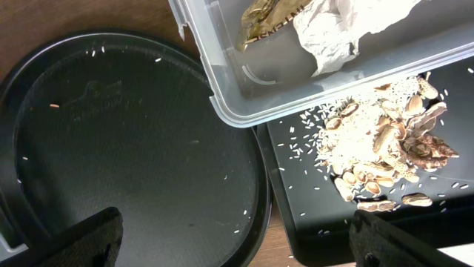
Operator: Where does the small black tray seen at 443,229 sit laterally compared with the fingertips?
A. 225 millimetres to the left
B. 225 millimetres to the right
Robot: B
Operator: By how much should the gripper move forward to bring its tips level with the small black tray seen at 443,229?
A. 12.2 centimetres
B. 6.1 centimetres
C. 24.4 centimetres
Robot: A
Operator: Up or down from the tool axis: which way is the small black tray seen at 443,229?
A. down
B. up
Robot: A
